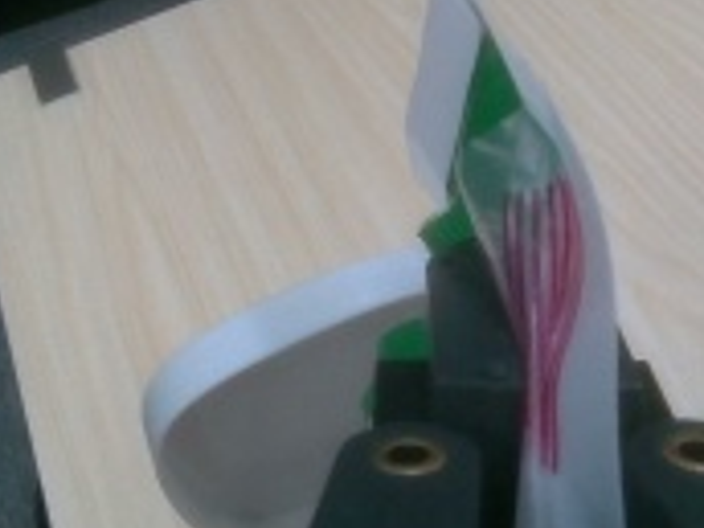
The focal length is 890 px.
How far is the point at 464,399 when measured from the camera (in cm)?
8.1

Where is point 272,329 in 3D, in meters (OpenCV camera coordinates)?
(-0.013, 0.011, 0.156)

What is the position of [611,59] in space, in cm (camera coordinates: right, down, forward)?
(12.8, -10.0, 42.4)

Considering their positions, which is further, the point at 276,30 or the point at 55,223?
the point at 276,30

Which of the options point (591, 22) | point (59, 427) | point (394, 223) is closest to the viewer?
point (59, 427)

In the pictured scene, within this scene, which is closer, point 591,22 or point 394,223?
point 394,223

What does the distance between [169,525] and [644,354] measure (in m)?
0.187

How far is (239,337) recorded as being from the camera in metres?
0.157

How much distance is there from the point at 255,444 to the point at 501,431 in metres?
0.098

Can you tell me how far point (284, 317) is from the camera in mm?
157

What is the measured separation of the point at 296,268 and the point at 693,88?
0.668ft

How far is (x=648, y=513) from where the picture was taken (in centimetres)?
6.8

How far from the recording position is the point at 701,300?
0.343 meters

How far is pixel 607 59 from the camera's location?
425 mm

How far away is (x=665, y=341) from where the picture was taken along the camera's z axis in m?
0.336

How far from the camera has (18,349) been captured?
0.383 m

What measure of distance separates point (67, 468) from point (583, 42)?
0.303 m

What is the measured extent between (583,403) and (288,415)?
0.101 m

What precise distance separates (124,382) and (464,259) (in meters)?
0.289

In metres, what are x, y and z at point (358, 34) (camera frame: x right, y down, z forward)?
(0.004, -0.119, 0.462)

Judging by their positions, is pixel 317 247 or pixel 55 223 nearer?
pixel 317 247

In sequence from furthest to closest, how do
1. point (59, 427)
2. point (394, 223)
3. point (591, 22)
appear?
point (591, 22), point (394, 223), point (59, 427)

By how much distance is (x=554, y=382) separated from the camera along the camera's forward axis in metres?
0.078
